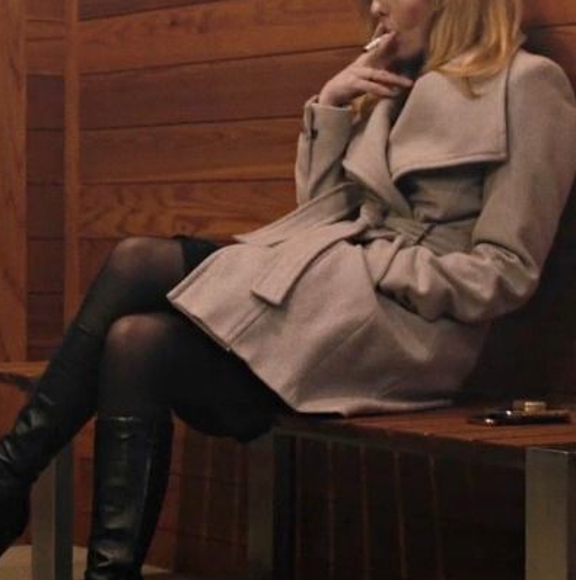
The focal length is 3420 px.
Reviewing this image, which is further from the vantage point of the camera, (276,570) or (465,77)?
(276,570)

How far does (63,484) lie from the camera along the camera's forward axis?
547 cm

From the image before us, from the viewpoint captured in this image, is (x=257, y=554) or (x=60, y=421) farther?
(x=257, y=554)

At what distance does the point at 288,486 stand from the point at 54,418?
43.5 inches

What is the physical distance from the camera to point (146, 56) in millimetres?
6160

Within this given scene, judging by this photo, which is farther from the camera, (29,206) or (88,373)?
(29,206)

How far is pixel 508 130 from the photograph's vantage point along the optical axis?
4609mm

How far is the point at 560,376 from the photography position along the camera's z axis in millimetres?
4860

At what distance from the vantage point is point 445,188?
472 cm

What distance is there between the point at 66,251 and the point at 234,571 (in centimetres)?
90

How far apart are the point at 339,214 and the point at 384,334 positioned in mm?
421

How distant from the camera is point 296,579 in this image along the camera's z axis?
5700 mm

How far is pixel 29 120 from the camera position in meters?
6.50

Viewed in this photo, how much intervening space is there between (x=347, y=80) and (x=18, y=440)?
0.74m

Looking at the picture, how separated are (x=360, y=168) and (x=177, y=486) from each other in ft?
4.68

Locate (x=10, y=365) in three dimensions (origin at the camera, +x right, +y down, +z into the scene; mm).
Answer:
(-464, 126, 5729)

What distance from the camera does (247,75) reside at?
18.9 feet

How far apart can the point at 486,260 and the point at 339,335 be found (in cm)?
23

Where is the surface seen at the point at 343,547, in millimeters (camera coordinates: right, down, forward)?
(90, 416, 5537)

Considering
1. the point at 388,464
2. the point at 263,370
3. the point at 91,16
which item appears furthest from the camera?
the point at 91,16

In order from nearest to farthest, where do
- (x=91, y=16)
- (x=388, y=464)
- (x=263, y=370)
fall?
(x=263, y=370), (x=388, y=464), (x=91, y=16)

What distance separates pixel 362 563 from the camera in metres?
5.46

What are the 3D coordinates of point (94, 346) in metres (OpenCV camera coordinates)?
(-0.27, 0.08, 4.69)
